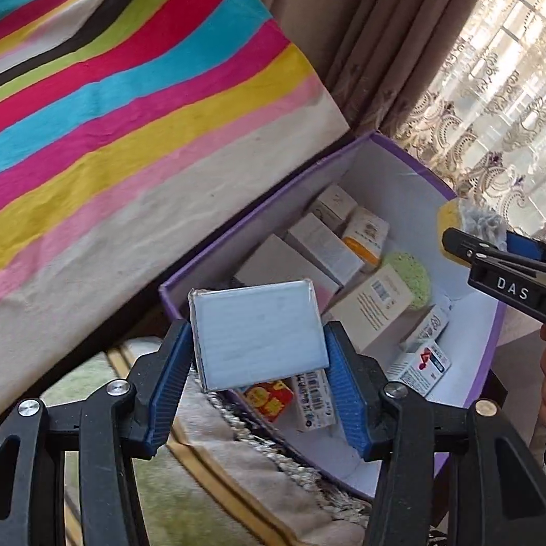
| the white box seen at <308, 234> longest dimension | 8.3 centimetres |
| point-to-point distance the white box seen at <308, 234>–the striped cloth seen at <70, 116> | 27.5 centimetres |
